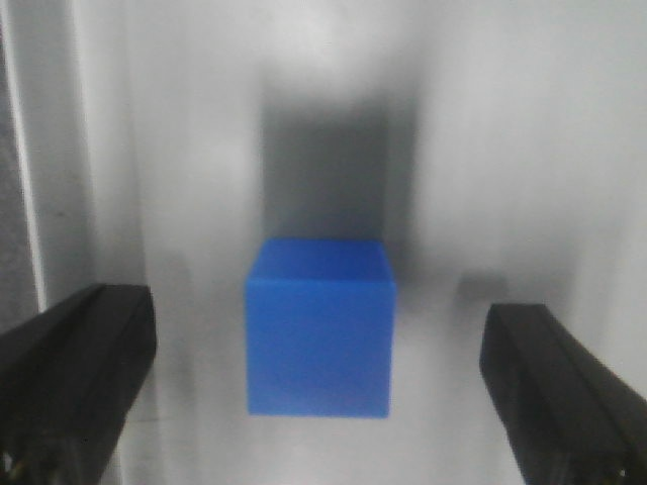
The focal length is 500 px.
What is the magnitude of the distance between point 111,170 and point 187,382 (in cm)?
6.8

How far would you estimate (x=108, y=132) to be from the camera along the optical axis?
0.138 meters

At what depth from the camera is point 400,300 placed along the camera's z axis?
14.6cm

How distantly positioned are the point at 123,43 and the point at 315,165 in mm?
59

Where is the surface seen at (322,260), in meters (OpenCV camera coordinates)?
(0.003, 0.011, 0.132)

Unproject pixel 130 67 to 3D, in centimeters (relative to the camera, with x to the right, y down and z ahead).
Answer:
(-4.8, -4.0, 13.2)

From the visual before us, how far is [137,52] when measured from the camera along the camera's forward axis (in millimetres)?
131

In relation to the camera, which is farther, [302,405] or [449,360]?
[449,360]

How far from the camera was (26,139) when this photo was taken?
0.124 meters

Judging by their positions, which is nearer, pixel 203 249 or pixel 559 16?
pixel 559 16

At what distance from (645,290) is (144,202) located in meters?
0.146

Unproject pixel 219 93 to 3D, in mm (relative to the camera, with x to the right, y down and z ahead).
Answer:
(-24, -34, 132)

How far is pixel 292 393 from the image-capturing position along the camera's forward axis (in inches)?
4.90

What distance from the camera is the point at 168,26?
0.129m

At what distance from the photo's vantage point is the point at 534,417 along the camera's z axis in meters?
0.092

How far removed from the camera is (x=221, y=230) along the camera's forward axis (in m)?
0.143

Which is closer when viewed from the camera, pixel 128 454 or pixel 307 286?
pixel 307 286

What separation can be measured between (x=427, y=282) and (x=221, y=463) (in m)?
0.087

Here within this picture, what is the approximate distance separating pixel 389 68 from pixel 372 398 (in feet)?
0.275

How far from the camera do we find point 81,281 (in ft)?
0.477
